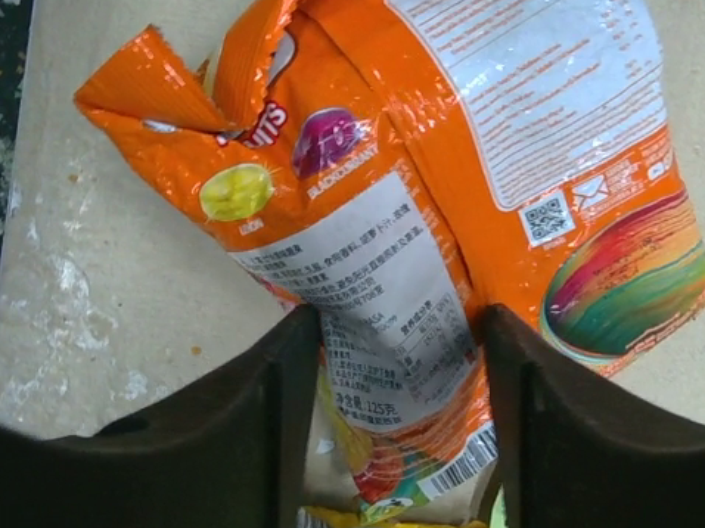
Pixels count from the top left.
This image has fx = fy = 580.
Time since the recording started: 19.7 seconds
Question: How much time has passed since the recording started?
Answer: 19.7 seconds

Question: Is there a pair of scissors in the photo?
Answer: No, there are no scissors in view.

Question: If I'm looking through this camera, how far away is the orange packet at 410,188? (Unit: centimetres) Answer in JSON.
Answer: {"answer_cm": 12.0}

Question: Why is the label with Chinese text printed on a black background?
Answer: It isn't; the label with Chinese text has a whitish background.

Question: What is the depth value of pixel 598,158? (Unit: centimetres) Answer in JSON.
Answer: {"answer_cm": 13.0}

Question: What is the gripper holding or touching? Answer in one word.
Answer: Packet

